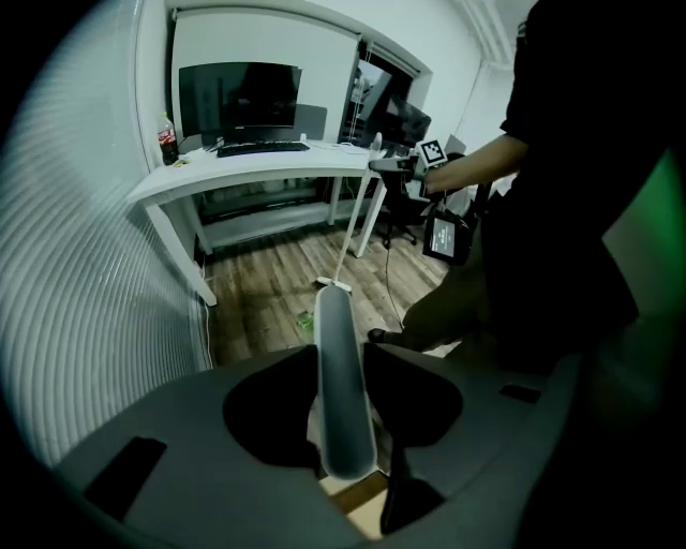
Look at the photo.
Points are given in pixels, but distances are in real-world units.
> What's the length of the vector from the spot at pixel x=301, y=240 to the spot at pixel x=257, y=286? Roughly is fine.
55 centimetres
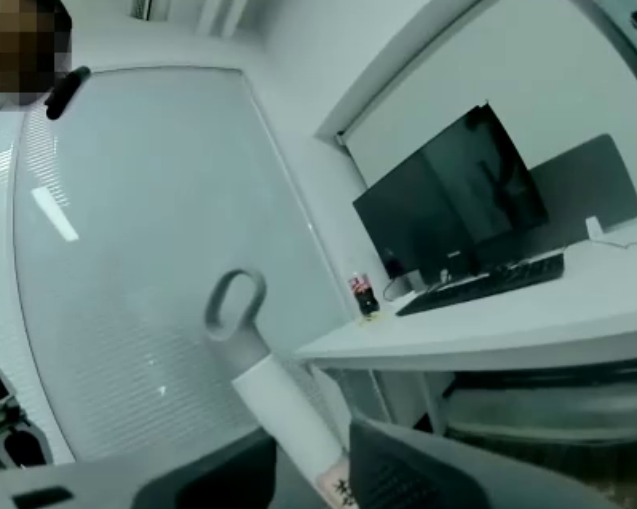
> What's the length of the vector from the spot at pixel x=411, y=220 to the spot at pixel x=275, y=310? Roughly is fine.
59 centimetres
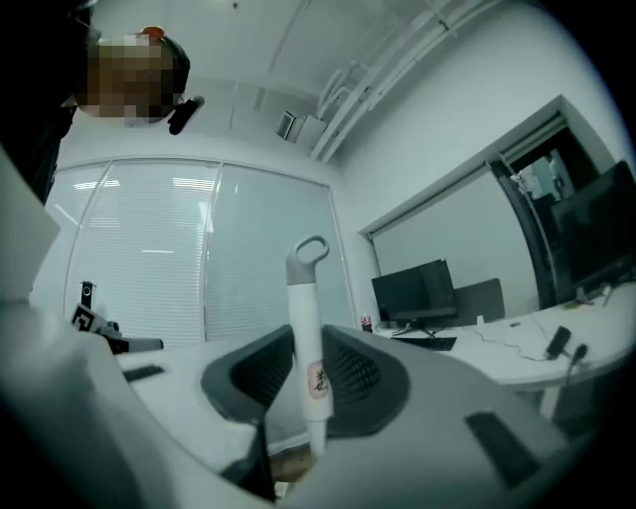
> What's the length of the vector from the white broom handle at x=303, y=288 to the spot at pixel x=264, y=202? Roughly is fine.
125 centimetres
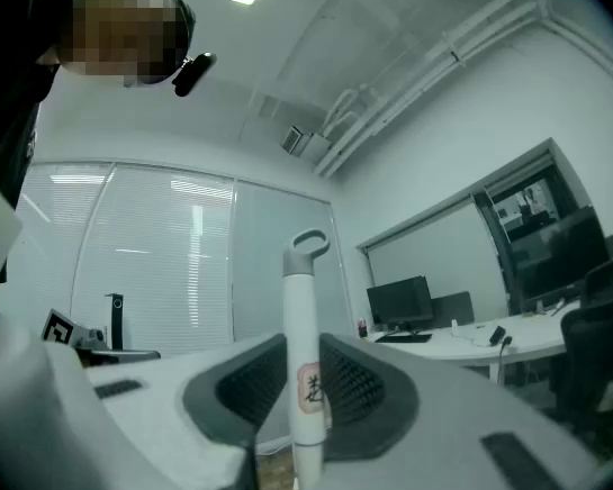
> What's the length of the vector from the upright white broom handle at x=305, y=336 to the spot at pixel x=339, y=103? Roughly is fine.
227 centimetres
